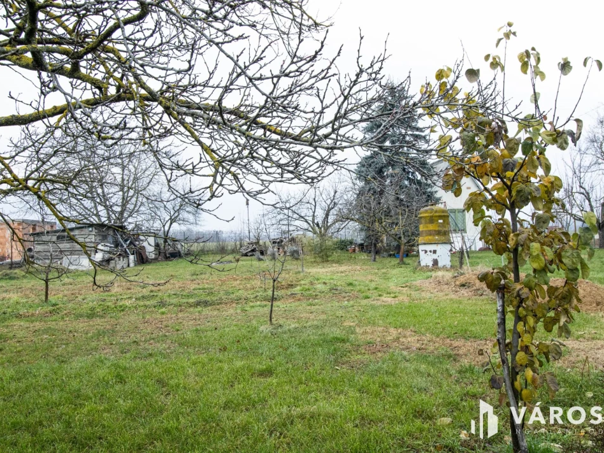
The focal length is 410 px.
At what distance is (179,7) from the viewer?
11.7 ft

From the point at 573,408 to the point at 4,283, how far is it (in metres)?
18.0

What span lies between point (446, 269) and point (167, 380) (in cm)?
1209

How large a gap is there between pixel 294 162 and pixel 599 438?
2414 millimetres

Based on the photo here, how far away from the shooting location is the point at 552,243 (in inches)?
86.8

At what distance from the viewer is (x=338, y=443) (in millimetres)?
2912

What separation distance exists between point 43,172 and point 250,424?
347 centimetres

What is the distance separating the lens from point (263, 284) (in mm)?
13290

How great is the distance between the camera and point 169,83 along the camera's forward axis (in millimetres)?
3108

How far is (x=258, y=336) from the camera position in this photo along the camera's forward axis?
6.22 metres

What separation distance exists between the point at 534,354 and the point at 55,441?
3435 millimetres

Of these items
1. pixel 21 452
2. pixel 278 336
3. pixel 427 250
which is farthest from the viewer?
pixel 427 250

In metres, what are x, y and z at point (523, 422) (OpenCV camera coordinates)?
(1.26, 1.12, 2.31)

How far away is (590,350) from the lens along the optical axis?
4.90m

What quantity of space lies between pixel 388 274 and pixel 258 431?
12269mm

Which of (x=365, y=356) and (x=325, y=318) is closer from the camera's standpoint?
(x=365, y=356)

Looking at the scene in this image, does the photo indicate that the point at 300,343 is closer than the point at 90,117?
No

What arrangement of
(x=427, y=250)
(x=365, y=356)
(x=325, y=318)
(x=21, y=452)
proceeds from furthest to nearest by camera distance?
(x=427, y=250) → (x=325, y=318) → (x=365, y=356) → (x=21, y=452)

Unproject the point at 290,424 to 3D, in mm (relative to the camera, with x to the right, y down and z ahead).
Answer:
(-94, 1598, 3290)

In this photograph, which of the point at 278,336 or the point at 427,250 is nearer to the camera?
the point at 278,336

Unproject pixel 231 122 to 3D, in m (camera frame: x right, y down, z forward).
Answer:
(-0.53, -0.79, 3.09)

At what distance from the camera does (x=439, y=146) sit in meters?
2.55

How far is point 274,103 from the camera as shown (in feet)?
8.55
